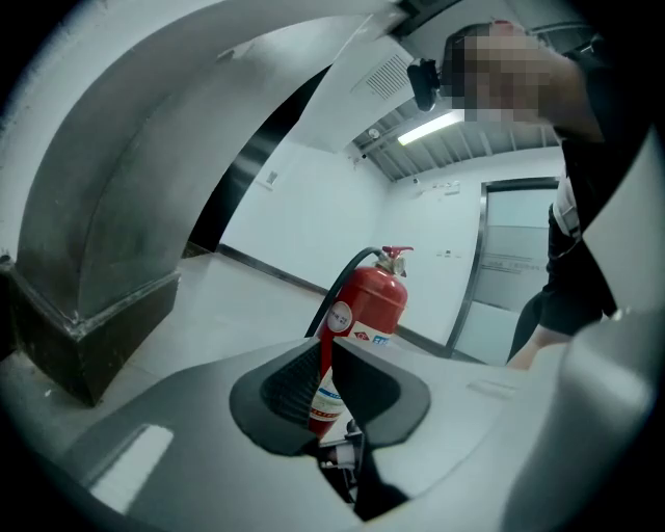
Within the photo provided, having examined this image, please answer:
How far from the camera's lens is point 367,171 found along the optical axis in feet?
10.178

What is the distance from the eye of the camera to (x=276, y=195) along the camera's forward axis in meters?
2.353

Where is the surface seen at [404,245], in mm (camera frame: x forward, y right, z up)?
(2521, 1322, 301)

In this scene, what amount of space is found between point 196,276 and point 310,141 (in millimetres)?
2877

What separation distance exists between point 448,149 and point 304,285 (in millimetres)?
3594

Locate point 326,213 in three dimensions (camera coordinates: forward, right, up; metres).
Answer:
(2.786, -0.014, 0.909)

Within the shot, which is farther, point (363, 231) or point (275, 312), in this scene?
point (363, 231)

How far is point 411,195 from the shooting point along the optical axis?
279.2 cm

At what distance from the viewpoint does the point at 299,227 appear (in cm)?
259.6

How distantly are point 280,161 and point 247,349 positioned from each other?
273.1cm

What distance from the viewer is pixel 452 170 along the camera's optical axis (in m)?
2.147

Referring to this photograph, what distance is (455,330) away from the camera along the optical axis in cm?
142.7

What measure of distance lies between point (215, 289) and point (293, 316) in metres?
0.542

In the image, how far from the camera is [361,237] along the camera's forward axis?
321.3cm

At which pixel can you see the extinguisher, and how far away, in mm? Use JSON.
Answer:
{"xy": [367, 307], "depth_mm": 231}

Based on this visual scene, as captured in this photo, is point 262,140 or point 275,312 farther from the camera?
point 262,140

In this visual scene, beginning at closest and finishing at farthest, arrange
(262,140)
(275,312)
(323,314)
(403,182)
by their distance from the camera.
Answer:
(323,314) < (275,312) < (262,140) < (403,182)

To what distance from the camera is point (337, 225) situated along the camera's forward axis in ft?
9.567
